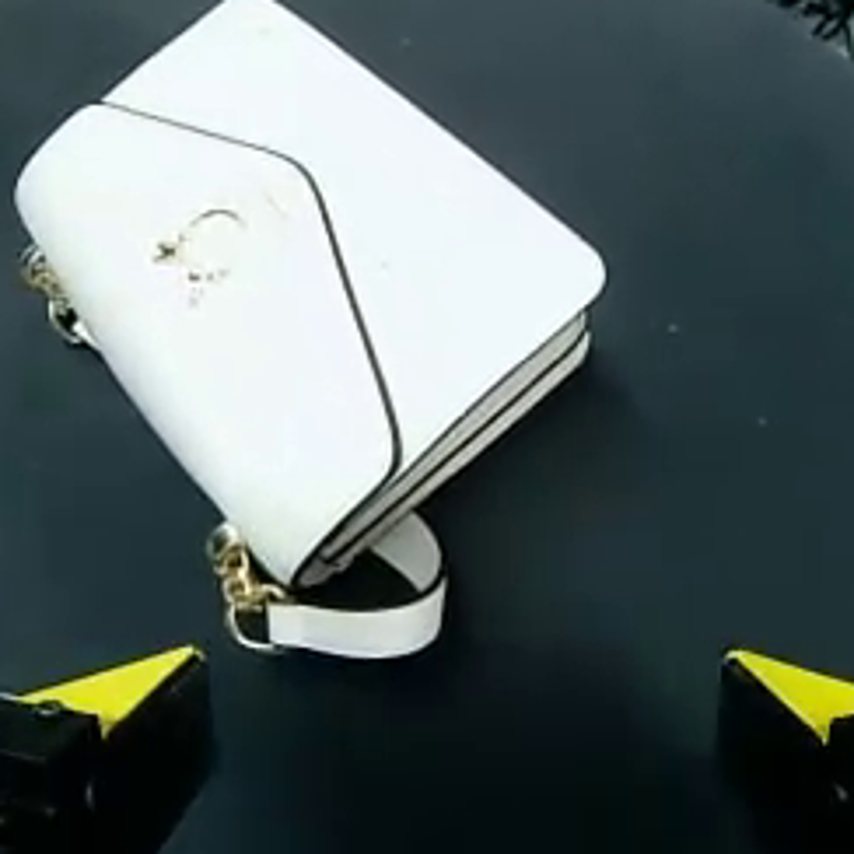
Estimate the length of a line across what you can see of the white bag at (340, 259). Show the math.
Physical size ~ 13.2 cm
Edge pixels: (182, 461), (442, 130)
Size in pixels = sqrt((442 - 182)**2 + (461 - 130)**2) = 421 px
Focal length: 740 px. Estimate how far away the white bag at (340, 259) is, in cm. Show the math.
Depth = focal length * physical size / size in pixels = 740 * 13.2 / 421 = 23.2 cm
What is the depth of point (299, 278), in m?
0.216
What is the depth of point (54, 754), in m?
0.067
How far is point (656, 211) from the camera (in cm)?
28.4
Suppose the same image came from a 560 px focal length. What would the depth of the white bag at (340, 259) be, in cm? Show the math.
Depth = focal length * physical size / size in pixels = 560 * 13.2 / 421 = 17.6 cm
